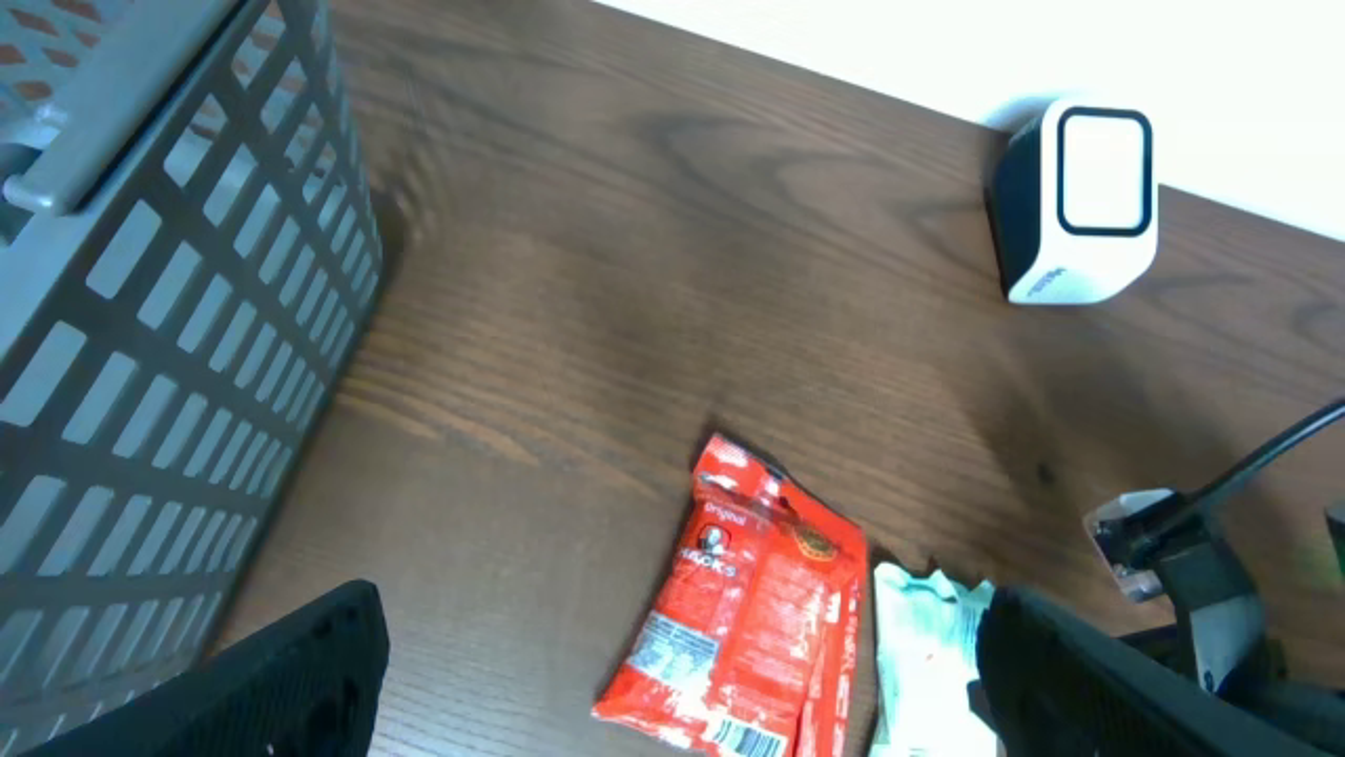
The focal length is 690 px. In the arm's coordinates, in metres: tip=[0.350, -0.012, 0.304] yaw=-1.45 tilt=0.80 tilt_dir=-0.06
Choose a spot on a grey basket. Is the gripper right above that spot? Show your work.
Grey basket: at (194, 253)
Spot straight below the gripper: (574, 613)
Error right in the image ≈ -0.130 m
Error up in the image ≈ 0.104 m
Image right, in the arm's axes = (cos(yaw), sin(yaw)) = (cos(-1.45), sin(-1.45)) = (0.121, -0.993)
Image up, in the arm's axes = (-sin(yaw), cos(yaw)) = (0.993, 0.121)
Move = error right · image right + error up · image up = -0.130 · (0.121, -0.993) + 0.104 · (0.993, 0.121) = (0.088, 0.142) m
Target = tip + move = (0.350, -0.012) + (0.088, 0.142) = (0.438, 0.130) m
Distance to move = √(0.088² + 0.142²) = 0.167 m
Lined up (within 0.02 m)? 0.167 ≥ 0.02, so no
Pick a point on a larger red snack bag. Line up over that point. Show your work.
Larger red snack bag: at (730, 684)
Spot straight below the gripper: (574, 613)
Error right in the image ≈ 0.082 m
Error up in the image ≈ -0.034 m
Image right, in the arm's axes = (cos(yaw), sin(yaw)) = (cos(-1.45), sin(-1.45)) = (0.121, -0.993)
Image up, in the arm's axes = (-sin(yaw), cos(yaw)) = (0.993, 0.121)
Move = error right · image right + error up · image up = 0.082 · (0.121, -0.993) + (-0.034) · (0.993, 0.121) = (-0.024, -0.086) m
Target = tip + move = (0.350, -0.012) + (-0.024, -0.086) = (0.326, -0.098) m
Distance to move = √((-0.024)² + (-0.086)²) = 0.089 m
Lined up before moving (within 0.02 m)? 0.089 ≥ 0.02, so no
